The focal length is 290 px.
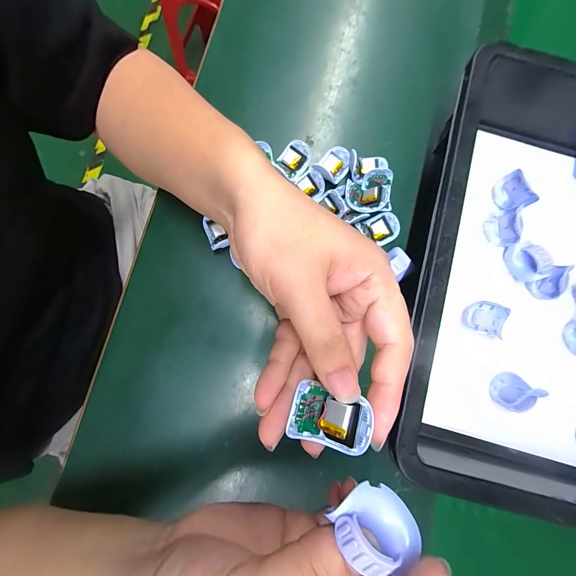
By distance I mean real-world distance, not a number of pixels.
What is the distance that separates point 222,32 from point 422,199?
312 millimetres

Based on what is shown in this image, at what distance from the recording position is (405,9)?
365mm

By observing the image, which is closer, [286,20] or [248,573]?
[248,573]

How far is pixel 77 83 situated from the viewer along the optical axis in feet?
0.715

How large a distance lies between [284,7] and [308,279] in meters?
0.406

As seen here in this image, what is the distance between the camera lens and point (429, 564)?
0.383 feet

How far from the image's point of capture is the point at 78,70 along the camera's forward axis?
0.216 metres

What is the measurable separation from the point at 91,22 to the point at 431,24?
380 millimetres

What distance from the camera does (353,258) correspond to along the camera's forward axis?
0.152m

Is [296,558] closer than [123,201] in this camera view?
Yes

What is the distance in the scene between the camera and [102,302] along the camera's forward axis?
369 millimetres

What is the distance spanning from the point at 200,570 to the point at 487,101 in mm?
433

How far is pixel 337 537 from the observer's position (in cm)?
13.1

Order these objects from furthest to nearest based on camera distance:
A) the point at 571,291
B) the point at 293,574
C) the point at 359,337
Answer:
the point at 571,291
the point at 359,337
the point at 293,574

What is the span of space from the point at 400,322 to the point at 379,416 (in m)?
0.049

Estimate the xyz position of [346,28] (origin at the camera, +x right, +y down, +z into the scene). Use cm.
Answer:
(6.8, -29.9, 33.6)

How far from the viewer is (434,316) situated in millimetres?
214

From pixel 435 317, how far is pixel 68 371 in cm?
40.0

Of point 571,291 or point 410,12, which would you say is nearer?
point 571,291

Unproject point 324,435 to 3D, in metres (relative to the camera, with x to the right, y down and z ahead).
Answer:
(0.020, 0.079, 0.156)

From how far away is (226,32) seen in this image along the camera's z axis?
350mm

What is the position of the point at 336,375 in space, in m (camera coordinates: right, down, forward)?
(0.025, 0.046, 0.154)

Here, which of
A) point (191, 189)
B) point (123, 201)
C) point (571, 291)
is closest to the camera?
point (191, 189)
